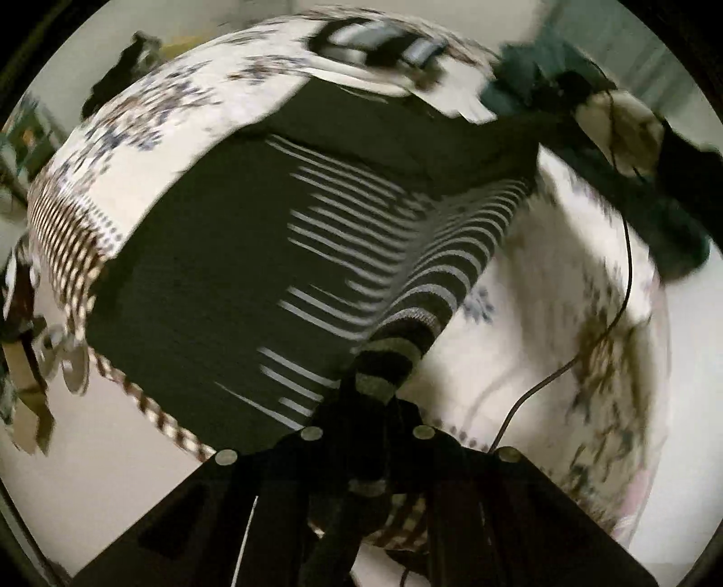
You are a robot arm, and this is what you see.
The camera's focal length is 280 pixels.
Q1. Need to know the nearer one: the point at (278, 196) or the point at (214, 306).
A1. point at (214, 306)

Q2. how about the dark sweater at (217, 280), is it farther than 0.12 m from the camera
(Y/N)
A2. Y

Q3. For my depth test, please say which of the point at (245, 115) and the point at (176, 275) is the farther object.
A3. point at (245, 115)

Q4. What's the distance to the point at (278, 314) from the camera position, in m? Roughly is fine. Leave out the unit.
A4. 0.25

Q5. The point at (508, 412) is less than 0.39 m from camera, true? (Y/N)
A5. Y

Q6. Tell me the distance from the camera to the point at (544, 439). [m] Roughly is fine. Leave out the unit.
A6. 0.26

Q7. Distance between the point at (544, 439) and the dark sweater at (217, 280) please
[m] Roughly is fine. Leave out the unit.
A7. 0.42

